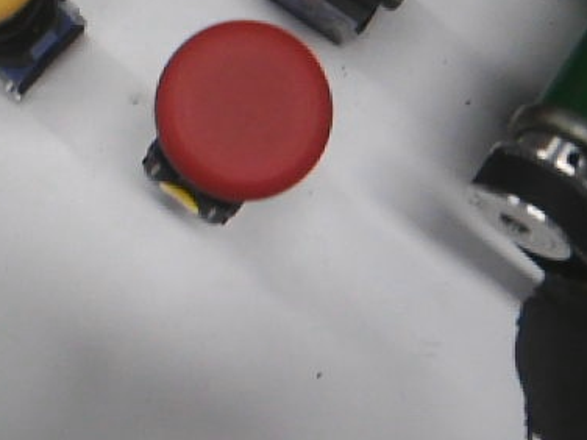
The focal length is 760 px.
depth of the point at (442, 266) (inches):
9.6
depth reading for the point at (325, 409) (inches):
9.2
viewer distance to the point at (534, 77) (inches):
9.9
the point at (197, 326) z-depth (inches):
9.0
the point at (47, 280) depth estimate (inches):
8.7
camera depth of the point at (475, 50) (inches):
9.7
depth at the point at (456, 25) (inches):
9.7
